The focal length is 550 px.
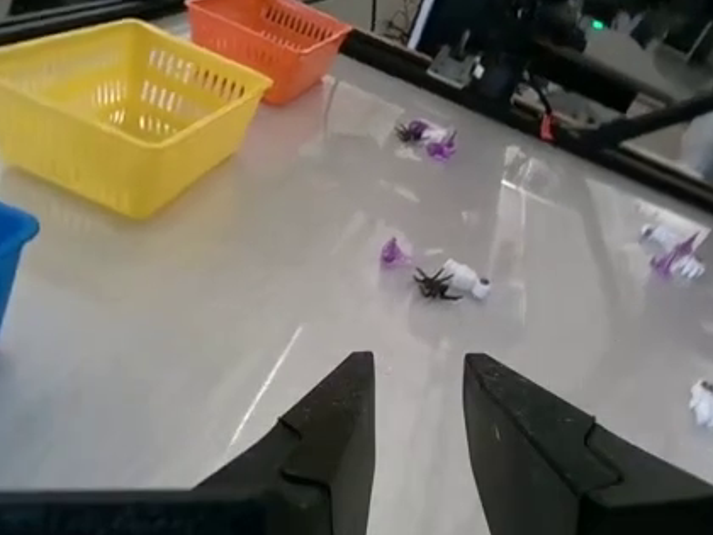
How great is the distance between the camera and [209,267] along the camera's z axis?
1.002 feet

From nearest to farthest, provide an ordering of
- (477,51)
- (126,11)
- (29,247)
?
(29,247) → (126,11) → (477,51)

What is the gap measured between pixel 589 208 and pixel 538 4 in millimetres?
239

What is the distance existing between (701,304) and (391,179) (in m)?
0.286

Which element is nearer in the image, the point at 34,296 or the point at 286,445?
the point at 286,445

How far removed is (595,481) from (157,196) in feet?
0.965

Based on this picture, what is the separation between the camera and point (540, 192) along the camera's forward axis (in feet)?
1.758

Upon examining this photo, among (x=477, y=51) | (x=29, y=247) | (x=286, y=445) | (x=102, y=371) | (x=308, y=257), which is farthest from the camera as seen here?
(x=477, y=51)

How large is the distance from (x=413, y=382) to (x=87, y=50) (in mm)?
295

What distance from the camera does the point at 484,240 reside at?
426 mm

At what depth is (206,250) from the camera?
317mm

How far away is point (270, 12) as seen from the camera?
1.950ft

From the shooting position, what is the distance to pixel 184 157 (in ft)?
1.034

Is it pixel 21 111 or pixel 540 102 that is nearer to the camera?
pixel 21 111

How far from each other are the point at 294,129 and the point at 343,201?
105 mm

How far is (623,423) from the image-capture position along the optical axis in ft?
1.014

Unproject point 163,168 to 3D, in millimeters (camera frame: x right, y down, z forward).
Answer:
(-103, -53, 298)

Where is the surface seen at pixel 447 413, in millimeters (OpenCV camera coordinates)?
(46, 74, 275)

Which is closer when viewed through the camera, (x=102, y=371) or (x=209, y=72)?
(x=102, y=371)

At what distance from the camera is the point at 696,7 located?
0.442 meters

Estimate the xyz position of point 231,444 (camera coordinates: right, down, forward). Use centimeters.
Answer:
(-5.1, 7.3, 22.6)

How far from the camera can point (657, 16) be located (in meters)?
0.456

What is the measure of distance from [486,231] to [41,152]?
0.307 meters
